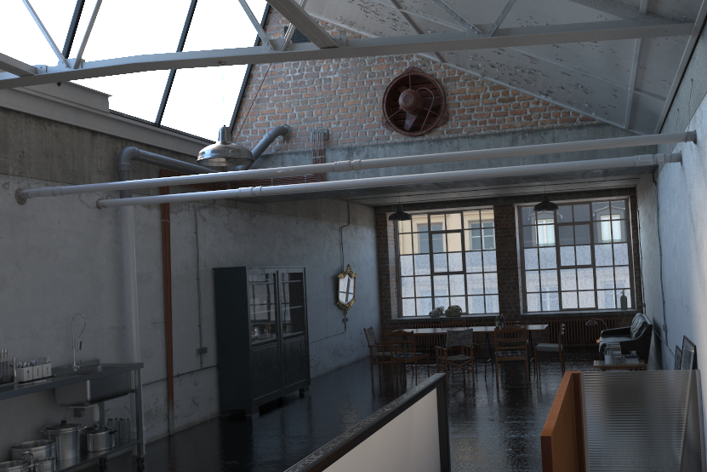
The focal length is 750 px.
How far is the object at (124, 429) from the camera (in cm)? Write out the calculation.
Opposite edges: (124, 416), (124, 442)
Real size ≈ 30.0 cm
Size in the image = 442 - 416 = 26 px
Distance = focal length * real size / size in the image = 750 * 30.0 / 26 = 865.4 cm
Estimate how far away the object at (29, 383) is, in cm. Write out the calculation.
Opposite edges: (15, 384), (48, 381)
Real size ≈ 33.1 cm
Size in the image = sqrt((48 - 15)^2 + (384 - 381)^2) = 33 px
Distance = focal length * real size / size in the image = 750 * 33.1 / 33 = 752.3 cm
